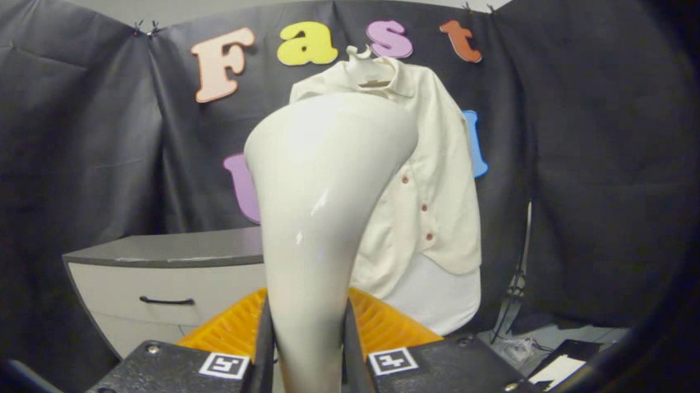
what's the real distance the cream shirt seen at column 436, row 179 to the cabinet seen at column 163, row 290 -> 0.589 m
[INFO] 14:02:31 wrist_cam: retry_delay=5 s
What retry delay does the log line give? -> 5 s
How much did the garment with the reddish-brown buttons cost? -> Can't tell from the photo.
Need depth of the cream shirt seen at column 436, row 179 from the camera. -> 0.573 m
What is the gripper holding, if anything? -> A glossy white object with a flared top.
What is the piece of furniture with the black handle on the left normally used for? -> It is normally used for storing things.
